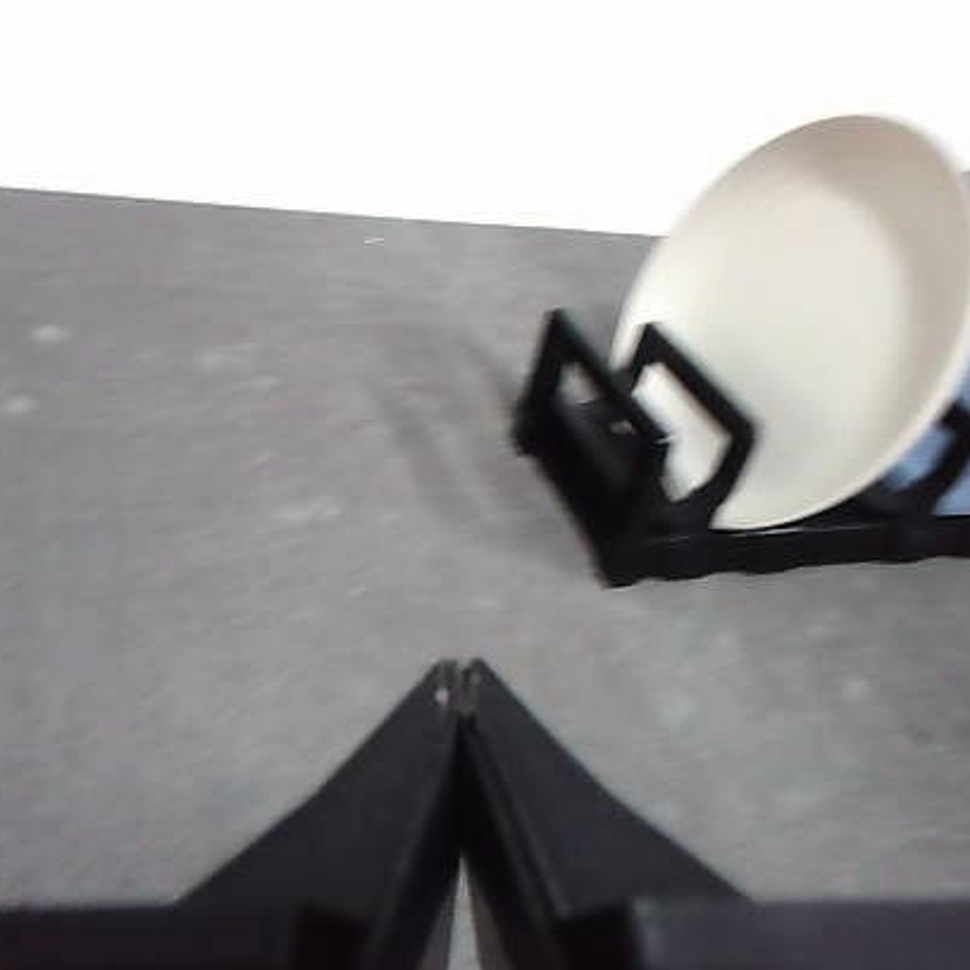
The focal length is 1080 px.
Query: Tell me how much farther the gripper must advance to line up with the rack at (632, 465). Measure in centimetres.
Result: 34.2
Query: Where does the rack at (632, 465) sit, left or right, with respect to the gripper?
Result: right
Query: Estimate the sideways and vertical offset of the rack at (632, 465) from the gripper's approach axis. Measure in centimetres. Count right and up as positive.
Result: 7.8, -9.3
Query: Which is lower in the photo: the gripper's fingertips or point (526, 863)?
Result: point (526, 863)
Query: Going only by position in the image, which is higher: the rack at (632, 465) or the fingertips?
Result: the rack at (632, 465)
